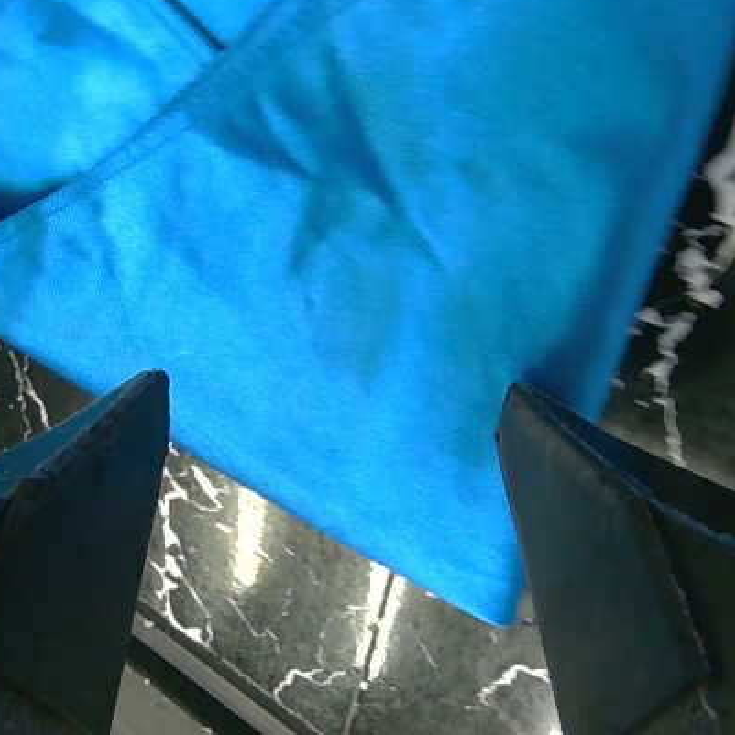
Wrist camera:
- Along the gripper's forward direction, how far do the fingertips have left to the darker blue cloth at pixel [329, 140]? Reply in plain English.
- The approach-axis offset between the TCP and the darker blue cloth at pixel [329, 140] is 0.048 m.
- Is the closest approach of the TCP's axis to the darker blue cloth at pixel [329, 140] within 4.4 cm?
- yes
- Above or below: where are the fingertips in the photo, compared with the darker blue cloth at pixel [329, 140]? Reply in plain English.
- In the photo, the fingertips are below the darker blue cloth at pixel [329, 140].
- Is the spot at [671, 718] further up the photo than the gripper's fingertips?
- No.
